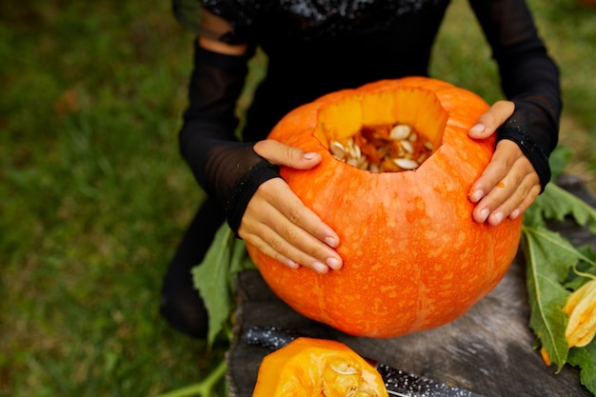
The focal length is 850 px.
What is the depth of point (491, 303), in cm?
104.9
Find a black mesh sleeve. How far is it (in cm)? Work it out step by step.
Location: (217, 133)
Edge pixels: (206, 49), (236, 230)
Span in pixels = √((236 - 206)² + (230 - 49)²) = 183 px
Physical span ≈ 23.4 cm
Distance from the camera = focal length × physical span / span in pixels = 850 × 23.4 / 183 = 108.7 cm
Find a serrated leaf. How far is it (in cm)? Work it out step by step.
Location: (547, 287)
Edge pixels: (544, 228), (559, 367)
Span in pixels = √((559 - 544)² + (367 - 228)²) = 140 px
Physical span ≈ 16.5 cm
Distance from the camera = focal length × physical span / span in pixels = 850 × 16.5 / 140 = 100.2 cm
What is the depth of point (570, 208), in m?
1.11
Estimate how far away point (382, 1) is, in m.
1.07
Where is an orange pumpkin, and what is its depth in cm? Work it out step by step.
Location: (394, 214)
Edge pixels: (390, 336), (398, 79)
Span in pixels = √((398 - 390)² + (336 - 79)²) = 257 px
Physical span ≈ 27.3 cm
Distance from the camera = focal length × physical span / span in pixels = 850 × 27.3 / 257 = 90.3 cm
